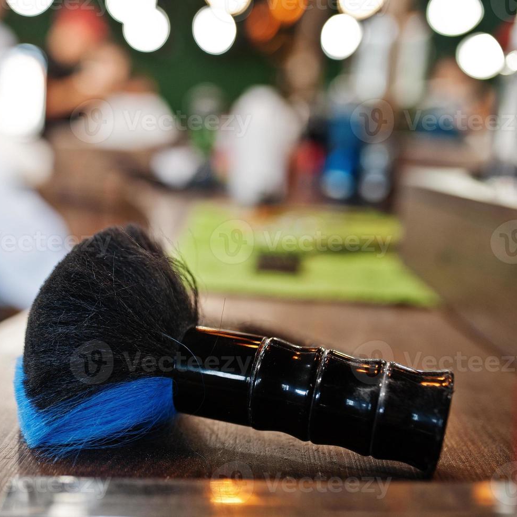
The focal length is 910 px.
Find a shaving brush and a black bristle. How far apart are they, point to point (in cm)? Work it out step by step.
Shaving brush: pixel (192, 369), depth ≈ 31.4 cm
Black bristle: pixel (107, 315), depth ≈ 31.6 cm
Gap in the image plane ≈ 3.5 cm
Depth gap = 31.6 − 31.4 = 0.2 cm
Total distance = √(gap in the image plane² + depth gap²) = √(3.5² + 0.2²) = 3.5 cm
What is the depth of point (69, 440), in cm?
31.6
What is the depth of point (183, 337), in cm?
32.2
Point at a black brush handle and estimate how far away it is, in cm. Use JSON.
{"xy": [315, 394], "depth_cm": 29.4}
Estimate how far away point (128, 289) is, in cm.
32.1
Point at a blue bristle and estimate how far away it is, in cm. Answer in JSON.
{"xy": [94, 415], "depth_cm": 31.3}
